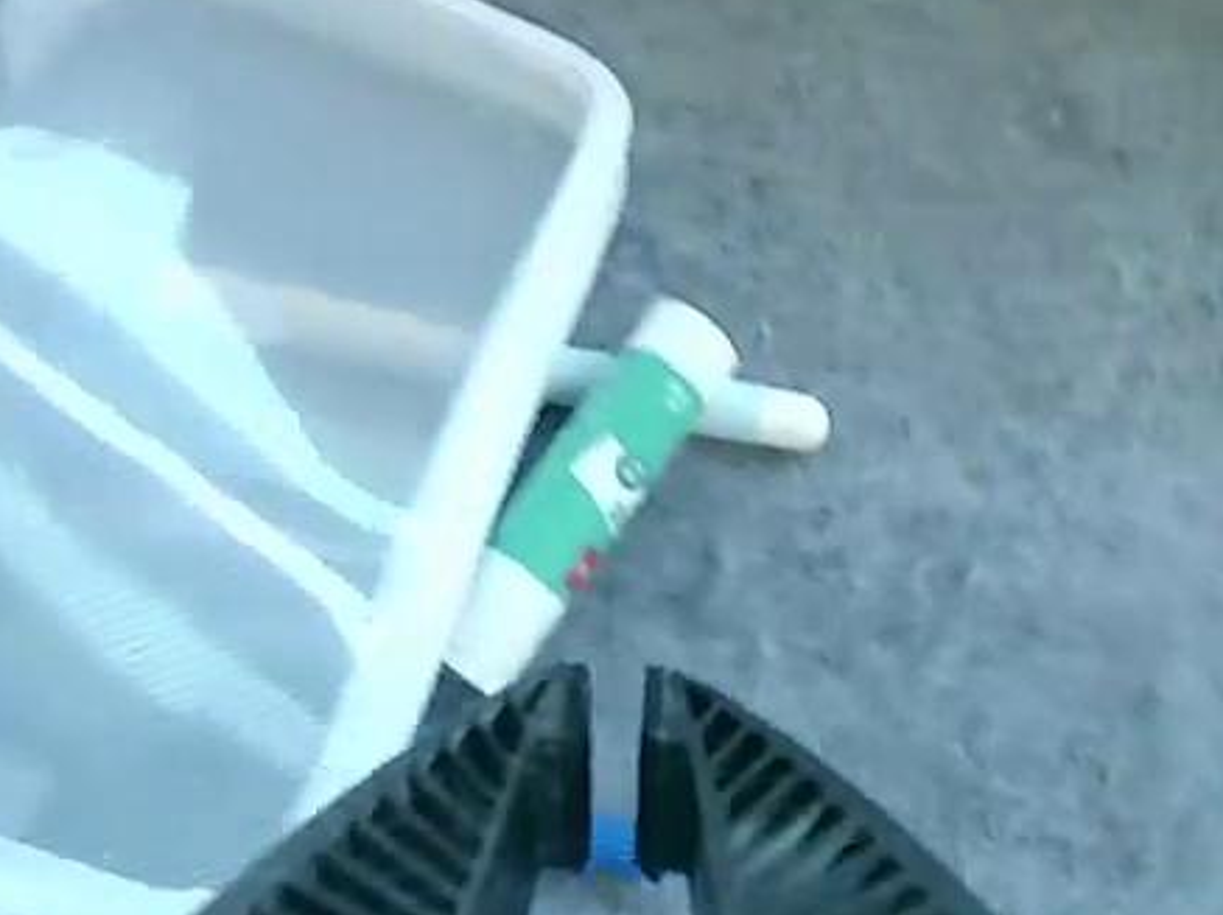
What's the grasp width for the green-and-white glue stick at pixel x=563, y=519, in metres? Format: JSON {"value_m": 0.020}
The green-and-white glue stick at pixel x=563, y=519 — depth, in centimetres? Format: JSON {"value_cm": 23.0}
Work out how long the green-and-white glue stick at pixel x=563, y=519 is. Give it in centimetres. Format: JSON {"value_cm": 8.3}
